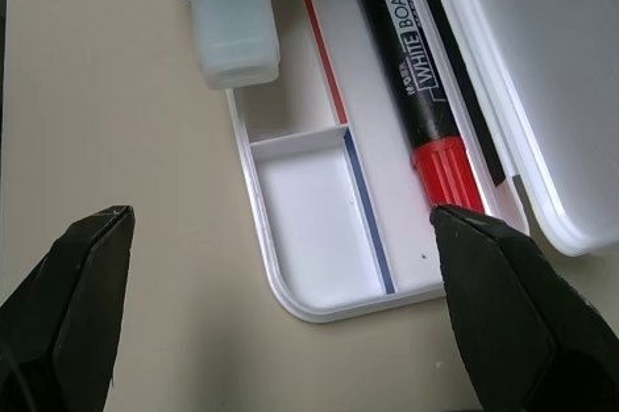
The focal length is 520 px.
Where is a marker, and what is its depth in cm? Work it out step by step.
Pixel: (439, 152)
Endpoints: (389, 83), (436, 67)
Apparent size = √((436 − 389)² + (83 − 67)²) = 50 px
Actual size ≈ 1.7 cm
Distance = focal length × actual size ÷ apparent size = 520 × 1.7 ÷ 50 = 17.7 cm
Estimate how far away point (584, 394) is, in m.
0.076
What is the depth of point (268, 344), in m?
0.178
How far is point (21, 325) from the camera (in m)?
0.081
